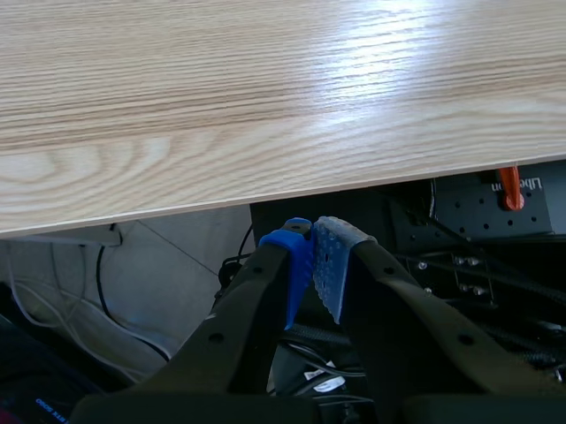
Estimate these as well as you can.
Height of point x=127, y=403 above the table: 11.5 centimetres.
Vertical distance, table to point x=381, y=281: 7.8 centimetres.
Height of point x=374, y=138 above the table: 0.0 centimetres.
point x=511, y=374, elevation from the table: 10.6 centimetres.
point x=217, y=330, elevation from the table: 9.1 centimetres.
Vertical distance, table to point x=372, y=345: 7.0 centimetres.
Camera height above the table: 16.1 centimetres.
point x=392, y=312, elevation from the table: 8.2 centimetres.
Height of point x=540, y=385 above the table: 10.8 centimetres.
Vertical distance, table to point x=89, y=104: 0.0 centimetres.
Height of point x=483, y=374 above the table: 10.6 centimetres.
